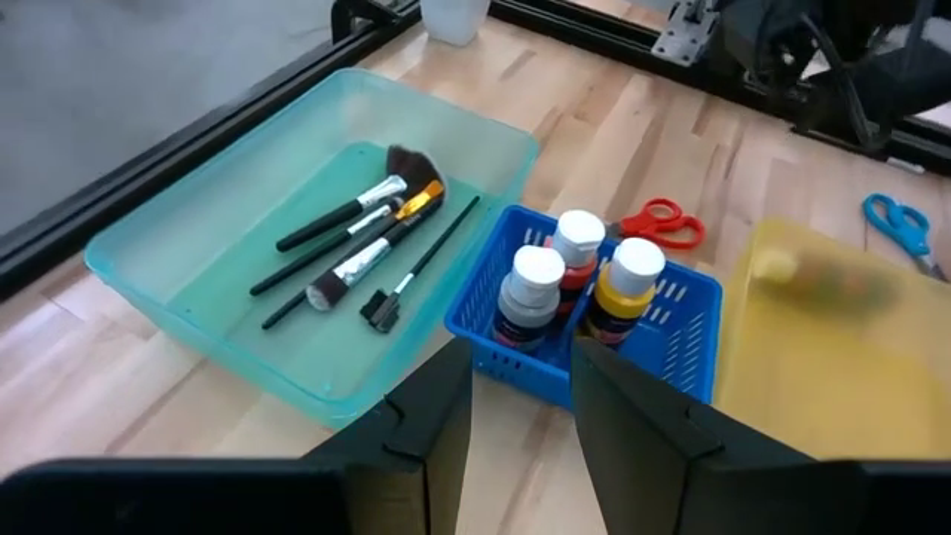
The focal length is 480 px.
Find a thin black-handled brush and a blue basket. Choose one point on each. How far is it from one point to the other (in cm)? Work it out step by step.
Thin black-handled brush: at (410, 170), depth ≈ 41.5 cm
Blue basket: at (669, 347), depth ≈ 33.6 cm
Offset across the image ≈ 23.8 cm
Depth offset = 41.5 − 33.6 = 7.9 cm
Distance = √(offset across the image² + depth offset²) = √(23.8² + 7.9²) = 25.1 cm
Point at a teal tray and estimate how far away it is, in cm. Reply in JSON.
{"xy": [183, 257], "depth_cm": 33.0}
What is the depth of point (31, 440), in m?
0.265
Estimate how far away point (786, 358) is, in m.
0.354
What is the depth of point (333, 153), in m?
0.436
